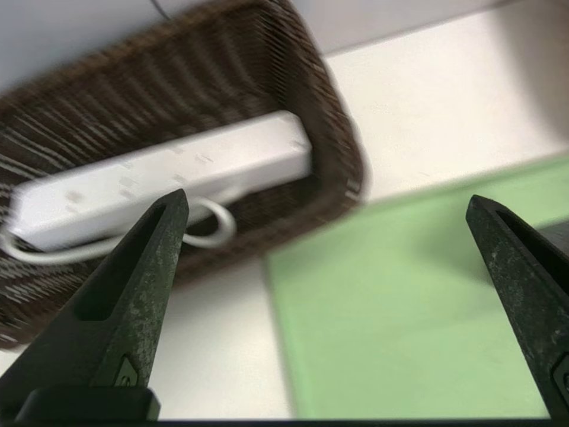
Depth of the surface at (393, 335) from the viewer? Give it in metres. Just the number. 0.311
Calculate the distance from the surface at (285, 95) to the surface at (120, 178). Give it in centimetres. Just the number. 15.9
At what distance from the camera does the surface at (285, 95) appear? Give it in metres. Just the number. 0.345
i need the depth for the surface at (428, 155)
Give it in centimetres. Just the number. 34.4
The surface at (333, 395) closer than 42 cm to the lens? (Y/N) Y.
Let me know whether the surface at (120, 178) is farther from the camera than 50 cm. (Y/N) N.
